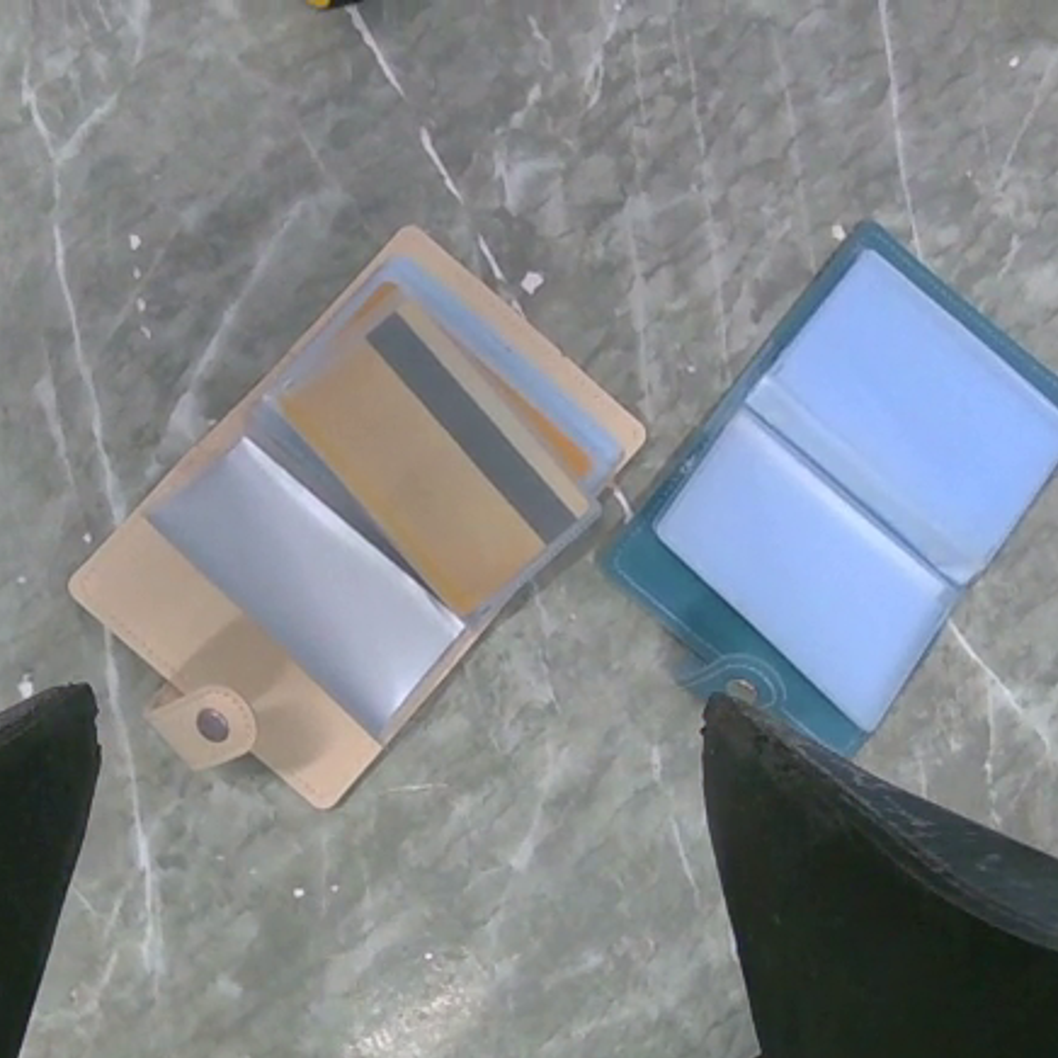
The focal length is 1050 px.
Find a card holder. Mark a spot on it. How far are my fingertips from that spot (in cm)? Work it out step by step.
Where the fingertips would meet: at (395, 712), depth ≈ 14.9 cm
Card holder: at (852, 484), depth ≈ 34.2 cm
Ahead = object depth - fingertip depth = 34.2 - 14.9 = 19.3 cm
Right of the fingertips ≈ 14.2 cm
Down from the fingertips ≈ -5.2 cm
Distance = sqrt(ahead^2 + right^2 + down^2) = sqrt(19.3^2 + 14.2^2 + (-5.2)^2) = 24.5 cm
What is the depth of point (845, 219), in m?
0.363
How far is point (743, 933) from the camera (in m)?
0.127
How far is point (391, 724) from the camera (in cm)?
31.7
